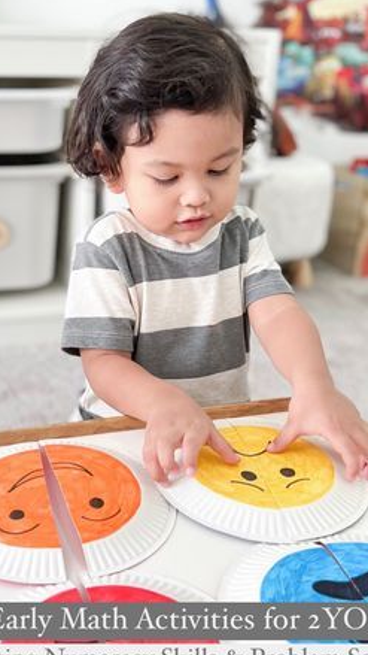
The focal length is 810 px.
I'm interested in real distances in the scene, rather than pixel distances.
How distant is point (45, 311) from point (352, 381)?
69 cm

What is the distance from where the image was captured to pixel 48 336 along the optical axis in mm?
1840

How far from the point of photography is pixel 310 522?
0.53 meters

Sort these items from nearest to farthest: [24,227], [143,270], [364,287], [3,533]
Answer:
[3,533]
[143,270]
[24,227]
[364,287]

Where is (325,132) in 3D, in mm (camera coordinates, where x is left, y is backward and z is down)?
(-429, -2432, -591)

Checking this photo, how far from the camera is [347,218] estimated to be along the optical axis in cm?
231

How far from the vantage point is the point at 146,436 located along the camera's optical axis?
0.58m

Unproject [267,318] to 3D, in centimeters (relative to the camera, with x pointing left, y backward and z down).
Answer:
(-8, -77, -1)

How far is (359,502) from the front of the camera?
559 mm

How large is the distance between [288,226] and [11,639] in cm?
177

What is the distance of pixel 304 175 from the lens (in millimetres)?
2055

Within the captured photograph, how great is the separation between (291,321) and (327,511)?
247 mm

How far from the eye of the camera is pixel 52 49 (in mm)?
1630

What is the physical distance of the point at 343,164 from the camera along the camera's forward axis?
2.43 metres

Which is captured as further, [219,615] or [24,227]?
[24,227]

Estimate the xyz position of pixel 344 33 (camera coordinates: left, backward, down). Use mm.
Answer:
(-469, -2329, -855)

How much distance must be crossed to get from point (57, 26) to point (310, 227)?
2.66 feet

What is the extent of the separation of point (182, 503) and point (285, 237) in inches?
63.8

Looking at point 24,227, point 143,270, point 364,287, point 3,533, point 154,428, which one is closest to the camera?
point 3,533

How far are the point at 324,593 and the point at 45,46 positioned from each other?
4.64 ft

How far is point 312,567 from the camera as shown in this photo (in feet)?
1.56

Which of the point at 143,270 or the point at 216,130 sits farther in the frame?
the point at 143,270

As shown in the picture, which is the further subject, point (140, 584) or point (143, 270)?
point (143, 270)
